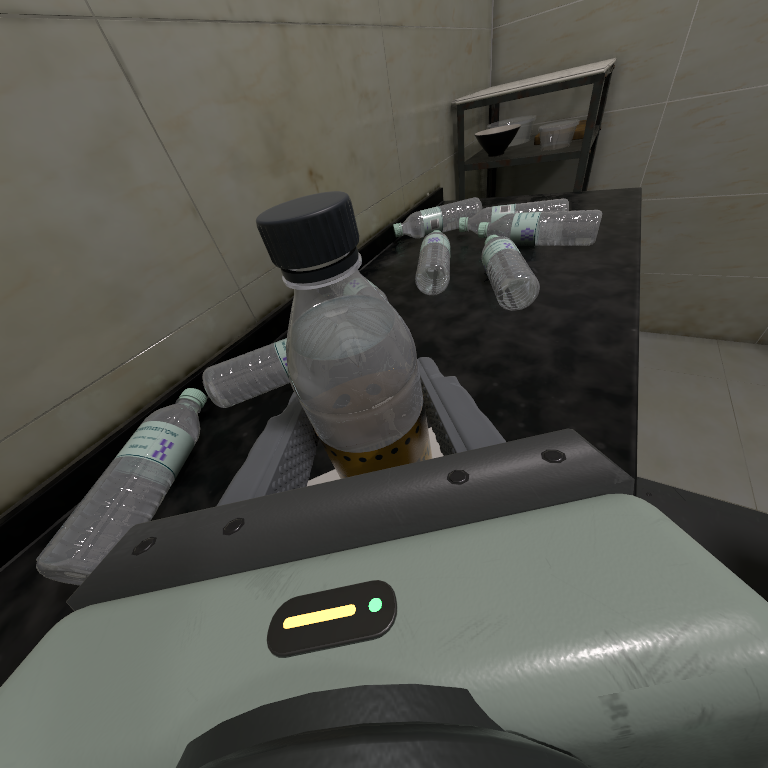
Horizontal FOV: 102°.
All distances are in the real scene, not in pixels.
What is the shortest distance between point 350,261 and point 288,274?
2.1cm

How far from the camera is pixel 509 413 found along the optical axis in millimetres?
362

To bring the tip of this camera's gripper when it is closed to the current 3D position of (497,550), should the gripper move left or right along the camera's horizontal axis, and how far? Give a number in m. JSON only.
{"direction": "right", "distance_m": 0.028}

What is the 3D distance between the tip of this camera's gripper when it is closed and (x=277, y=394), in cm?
32.1

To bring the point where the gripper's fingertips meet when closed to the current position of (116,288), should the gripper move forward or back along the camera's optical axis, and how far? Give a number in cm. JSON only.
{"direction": "forward", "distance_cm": 19.5}

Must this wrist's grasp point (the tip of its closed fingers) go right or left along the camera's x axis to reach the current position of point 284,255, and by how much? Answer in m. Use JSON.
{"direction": "left", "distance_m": 0.021}

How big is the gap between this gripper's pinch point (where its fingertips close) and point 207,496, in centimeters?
28.6

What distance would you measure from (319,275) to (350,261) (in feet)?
0.040

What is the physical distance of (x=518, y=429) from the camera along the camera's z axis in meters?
0.344

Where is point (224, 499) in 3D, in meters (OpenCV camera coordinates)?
(-0.049, 0.036, 0.096)

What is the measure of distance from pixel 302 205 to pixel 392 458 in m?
0.109

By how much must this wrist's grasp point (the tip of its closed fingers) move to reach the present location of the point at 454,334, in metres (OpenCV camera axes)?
(0.122, -0.082, 0.310)

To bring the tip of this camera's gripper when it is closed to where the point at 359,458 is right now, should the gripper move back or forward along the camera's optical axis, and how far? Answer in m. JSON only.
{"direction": "back", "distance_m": 0.041}

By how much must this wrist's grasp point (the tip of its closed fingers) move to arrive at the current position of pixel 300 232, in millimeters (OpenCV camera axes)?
(-15, -48, -93)

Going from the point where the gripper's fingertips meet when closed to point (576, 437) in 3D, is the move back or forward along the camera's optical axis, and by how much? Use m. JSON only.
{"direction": "back", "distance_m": 0.115}

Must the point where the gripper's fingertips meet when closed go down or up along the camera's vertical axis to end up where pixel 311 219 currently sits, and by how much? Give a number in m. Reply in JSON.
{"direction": "up", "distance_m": 0.052}

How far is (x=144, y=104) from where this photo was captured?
0.366 metres

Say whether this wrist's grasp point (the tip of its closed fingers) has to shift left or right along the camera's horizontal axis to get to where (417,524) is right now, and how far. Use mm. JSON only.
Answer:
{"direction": "right", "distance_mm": 16}

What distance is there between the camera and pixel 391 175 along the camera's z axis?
0.812 m

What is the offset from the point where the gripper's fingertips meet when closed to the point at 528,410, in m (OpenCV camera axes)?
(0.177, 0.027, 0.175)
